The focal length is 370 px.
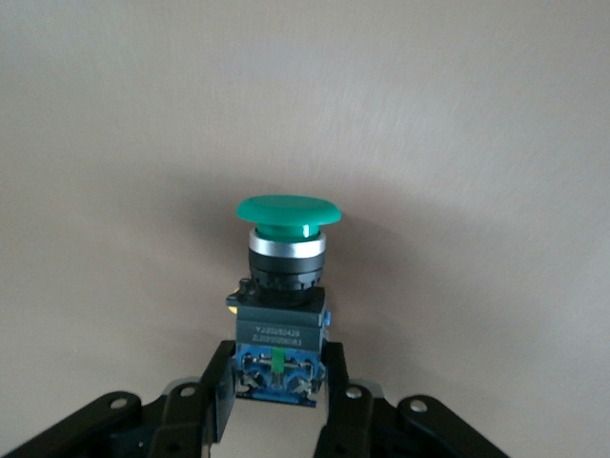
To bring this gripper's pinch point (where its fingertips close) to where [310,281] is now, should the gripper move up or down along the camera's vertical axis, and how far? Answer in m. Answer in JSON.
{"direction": "up", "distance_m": 0.041}

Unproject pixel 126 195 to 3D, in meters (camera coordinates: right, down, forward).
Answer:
(-0.087, -0.017, 0.176)

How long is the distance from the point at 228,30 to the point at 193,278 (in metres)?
0.114

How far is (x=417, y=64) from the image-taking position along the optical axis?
0.153m

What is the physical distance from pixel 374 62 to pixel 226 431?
0.629 ft

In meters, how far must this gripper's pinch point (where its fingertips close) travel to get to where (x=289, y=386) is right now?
0.023

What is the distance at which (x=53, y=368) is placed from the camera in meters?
0.195

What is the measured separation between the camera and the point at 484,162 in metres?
0.156

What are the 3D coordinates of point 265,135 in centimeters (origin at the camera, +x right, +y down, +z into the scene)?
(-1.9, -4.3, 16.5)

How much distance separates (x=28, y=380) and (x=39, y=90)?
5.96 inches

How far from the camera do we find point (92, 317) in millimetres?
188

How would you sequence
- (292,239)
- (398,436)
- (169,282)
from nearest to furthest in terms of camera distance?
(398,436) < (292,239) < (169,282)

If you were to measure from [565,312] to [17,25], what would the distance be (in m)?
0.281

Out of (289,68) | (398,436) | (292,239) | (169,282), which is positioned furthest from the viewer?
(169,282)

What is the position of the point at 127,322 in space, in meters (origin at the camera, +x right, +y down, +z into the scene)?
(-0.091, 0.046, 0.186)

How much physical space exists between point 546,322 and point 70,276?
229 millimetres

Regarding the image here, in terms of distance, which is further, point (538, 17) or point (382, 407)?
point (538, 17)

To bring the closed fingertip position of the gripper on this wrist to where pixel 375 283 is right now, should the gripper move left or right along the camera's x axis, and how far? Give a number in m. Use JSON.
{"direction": "right", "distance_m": 0.042}

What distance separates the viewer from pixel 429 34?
0.151m

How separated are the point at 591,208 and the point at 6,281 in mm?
281

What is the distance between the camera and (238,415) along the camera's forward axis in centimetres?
18.7

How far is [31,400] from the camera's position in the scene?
0.199 meters

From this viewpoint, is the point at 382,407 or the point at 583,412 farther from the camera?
the point at 583,412

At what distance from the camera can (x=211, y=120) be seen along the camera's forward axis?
0.166 meters

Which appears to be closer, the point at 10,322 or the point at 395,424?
the point at 395,424

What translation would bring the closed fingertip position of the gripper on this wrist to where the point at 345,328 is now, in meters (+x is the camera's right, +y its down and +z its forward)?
(0.029, -0.013, 0.010)

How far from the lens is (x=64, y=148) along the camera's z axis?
17.6 cm
